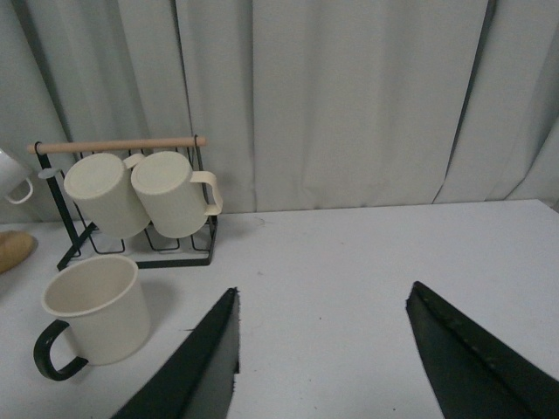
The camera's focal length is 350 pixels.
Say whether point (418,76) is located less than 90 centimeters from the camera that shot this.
Yes
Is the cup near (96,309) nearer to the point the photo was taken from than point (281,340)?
Yes
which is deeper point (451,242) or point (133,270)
Point (451,242)
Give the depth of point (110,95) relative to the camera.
50.6 centimeters
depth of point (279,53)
46.6 centimeters
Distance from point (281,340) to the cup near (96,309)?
19.7 centimeters
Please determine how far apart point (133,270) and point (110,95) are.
28.1 centimeters
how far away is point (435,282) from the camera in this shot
47.3 centimeters
